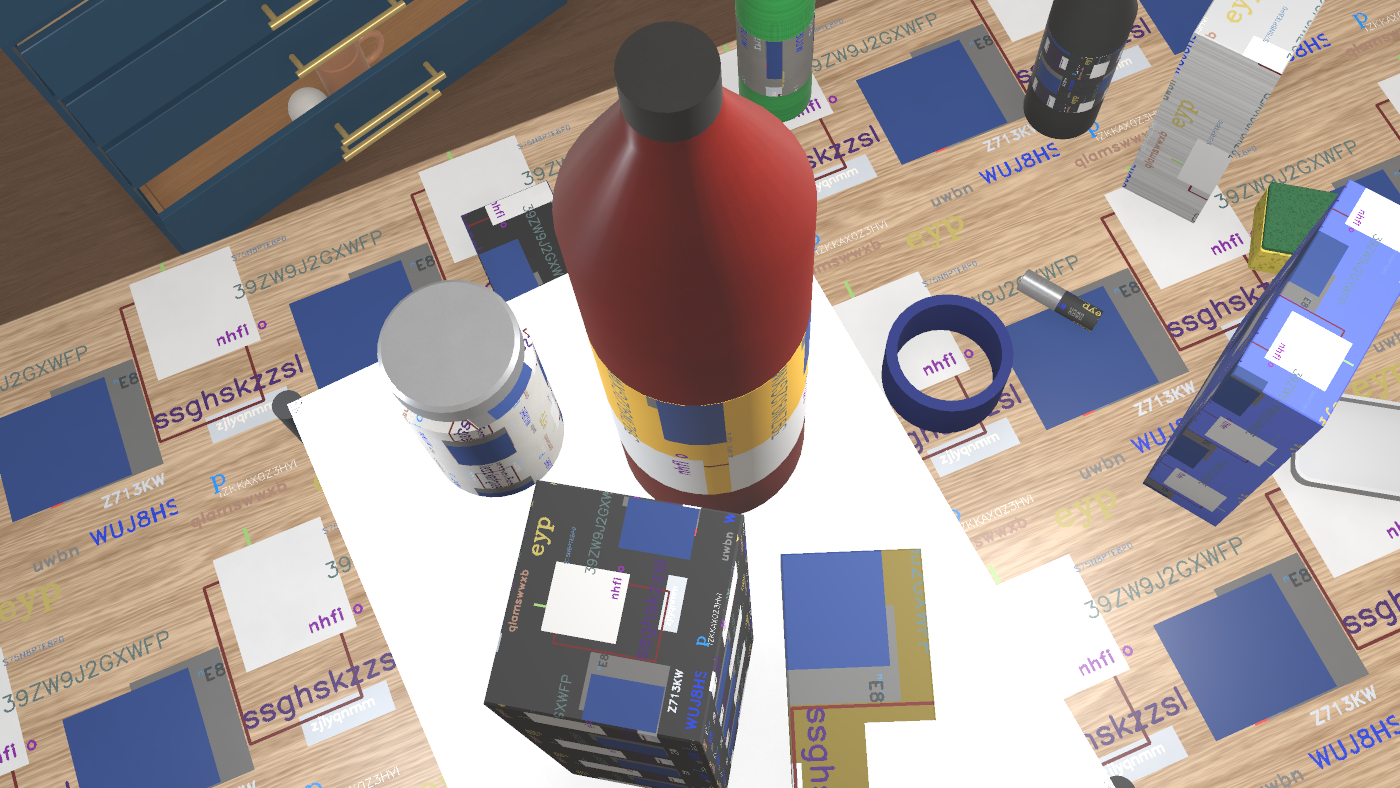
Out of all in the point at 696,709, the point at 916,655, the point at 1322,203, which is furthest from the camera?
the point at 1322,203

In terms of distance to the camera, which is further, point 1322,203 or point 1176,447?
point 1322,203

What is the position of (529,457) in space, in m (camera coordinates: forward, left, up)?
(0.649, 0.077, -0.029)

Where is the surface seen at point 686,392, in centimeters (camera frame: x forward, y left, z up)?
(51.8, 0.5, 0.1)

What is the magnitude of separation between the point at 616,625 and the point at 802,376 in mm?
168

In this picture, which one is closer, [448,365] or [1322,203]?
[448,365]

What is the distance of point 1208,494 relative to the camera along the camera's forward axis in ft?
3.28

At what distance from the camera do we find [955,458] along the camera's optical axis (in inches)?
41.93

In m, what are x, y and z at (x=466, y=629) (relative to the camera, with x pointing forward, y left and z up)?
(0.663, 0.108, -0.109)

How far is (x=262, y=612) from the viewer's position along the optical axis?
1.05 meters

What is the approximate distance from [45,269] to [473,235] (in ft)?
3.93

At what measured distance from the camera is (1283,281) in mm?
902

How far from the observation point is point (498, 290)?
1102 millimetres

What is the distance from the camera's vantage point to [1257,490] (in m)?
1.04

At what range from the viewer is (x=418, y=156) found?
208.0cm

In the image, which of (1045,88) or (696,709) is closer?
(696,709)

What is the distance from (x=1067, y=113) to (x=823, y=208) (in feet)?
0.67

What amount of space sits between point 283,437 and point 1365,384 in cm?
81.9

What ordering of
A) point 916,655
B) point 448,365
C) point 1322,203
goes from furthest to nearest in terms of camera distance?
point 1322,203 → point 916,655 → point 448,365

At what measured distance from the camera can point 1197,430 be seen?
3.049 feet

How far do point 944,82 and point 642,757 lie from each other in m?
0.81

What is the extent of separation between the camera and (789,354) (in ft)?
1.74

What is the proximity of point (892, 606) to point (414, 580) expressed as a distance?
0.732 ft
